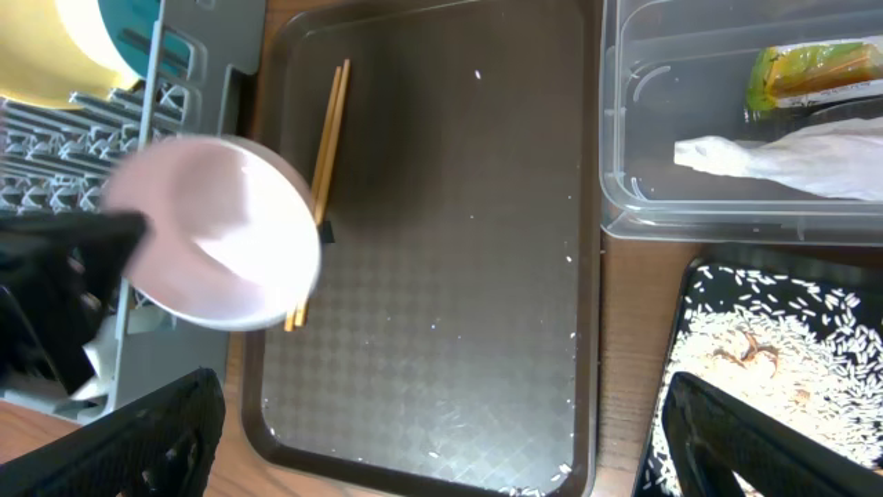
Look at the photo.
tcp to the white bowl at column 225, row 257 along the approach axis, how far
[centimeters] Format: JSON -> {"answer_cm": 18.7}
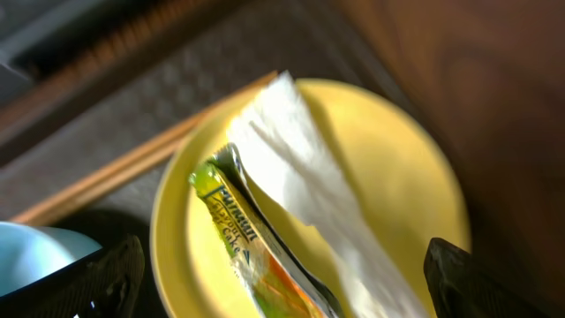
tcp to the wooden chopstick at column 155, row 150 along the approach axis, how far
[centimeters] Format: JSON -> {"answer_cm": 10.3}
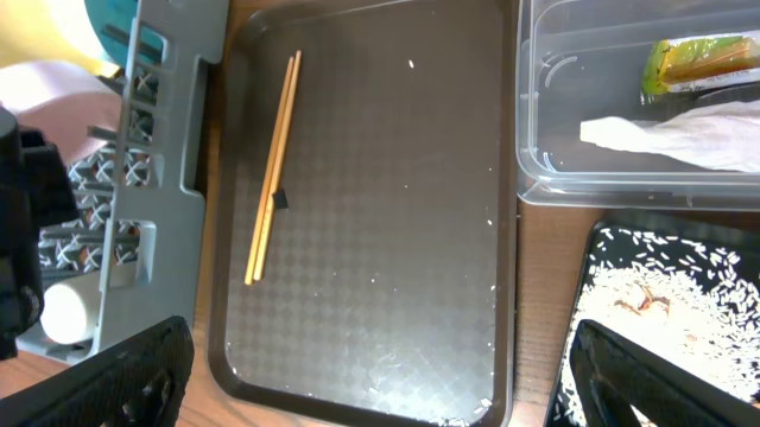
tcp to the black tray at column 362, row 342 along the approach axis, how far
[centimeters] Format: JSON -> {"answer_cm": 19.5}
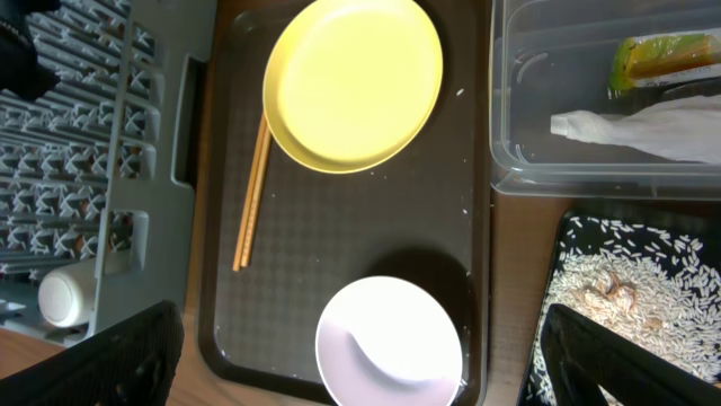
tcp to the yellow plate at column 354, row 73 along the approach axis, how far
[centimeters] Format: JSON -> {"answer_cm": 31.3}
